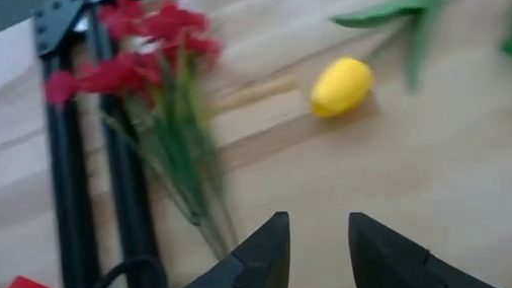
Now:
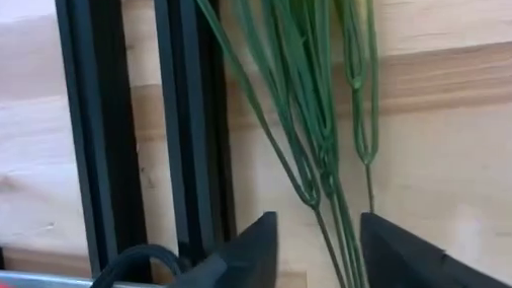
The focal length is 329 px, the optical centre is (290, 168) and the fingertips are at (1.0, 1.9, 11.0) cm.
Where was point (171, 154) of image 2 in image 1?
[118, 225]
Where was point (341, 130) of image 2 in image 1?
[205, 187]
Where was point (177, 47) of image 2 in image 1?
[117, 167]
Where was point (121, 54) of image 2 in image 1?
[85, 180]
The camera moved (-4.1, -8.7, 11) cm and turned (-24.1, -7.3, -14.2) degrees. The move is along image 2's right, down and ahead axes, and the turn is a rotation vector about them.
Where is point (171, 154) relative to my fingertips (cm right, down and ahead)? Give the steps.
Match in image 1: (118, 225)
Lens distortion: small
Corrected for the turn = (118, 225) rotated by (24.1, 7.3, 14.2) degrees = (171, 47)
Shift in y = 47 − 154 = -107 px
Pixels from centre = 47 − 168 = -121 px
Depth = (focal length × move down − pixels from centre × move ahead) ÷ shift = (329 × (-8.7) − (-121) × 11) ÷ (-107) = (-2862.3 − (-1331)) ÷ (-107) = -1531.3 ÷ (-107) = 14.3 cm
Right of the camera = (x − centre x) × depth ÷ focal length = (171 − 290) × 14.3 ÷ 329 = -5.2 cm
Down from the camera = (y − centre y) × depth ÷ focal length = (154 − 168) × 14.3 ÷ 329 = -0.6 cm
Offset = (right, down, depth) − fingertips = (-5.2, -0.6, 14.3) − (1.0, 1.9, 11.0) = (-6.2, -2.5, 3.3) cm
Would the fingertips close on that exact spot? no
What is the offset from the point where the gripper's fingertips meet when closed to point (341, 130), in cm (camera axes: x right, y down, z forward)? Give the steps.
Match in image 1: (205, 187)
Lens distortion: small
Corrected for the turn = (205, 187) rotated by (24.1, 7.3, 14.2) degrees = (260, 28)
Shift in y = 28 − 130 = -102 px
Pixels from centre = 28 − 168 = -140 px
Depth = (focal length × move down − pixels from centre × move ahead) ÷ shift = (329 × (-8.7) − (-140) × 11) ÷ (-102) = (-2862.3 − (-1540)) ÷ (-102) = -1322.3 ÷ (-102) = 13.0 cm
Right of the camera = (x − centre x) × depth ÷ focal length = (341 − 290) × 13.0 ÷ 329 = 2.0 cm
Down from the camera = (y − centre y) × depth ÷ focal length = (130 − 168) × 13.0 ÷ 329 = -1.5 cm
Offset = (right, down, depth) − fingertips = (2.0, -1.5, 13.0) − (1.0, 1.9, 11.0) = (1.0, -3.4, 2.0) cm
Would the fingertips close on that exact spot? no
